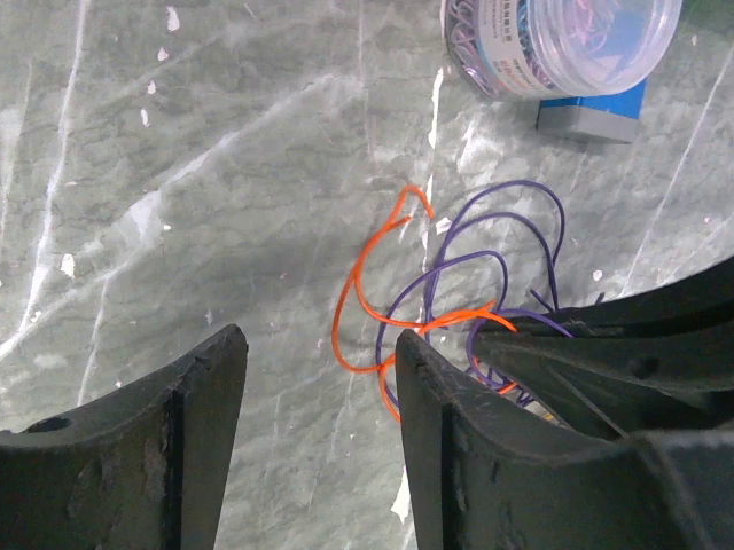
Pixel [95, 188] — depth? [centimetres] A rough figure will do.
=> roughly 15 cm
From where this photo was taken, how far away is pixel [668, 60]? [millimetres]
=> roughly 261 mm
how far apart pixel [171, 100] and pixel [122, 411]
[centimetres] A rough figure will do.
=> roughly 11 cm
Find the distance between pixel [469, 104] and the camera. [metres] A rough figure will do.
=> roughly 0.21 m
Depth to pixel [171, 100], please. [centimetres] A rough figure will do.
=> roughly 15 cm
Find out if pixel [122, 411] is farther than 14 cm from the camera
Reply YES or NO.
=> NO
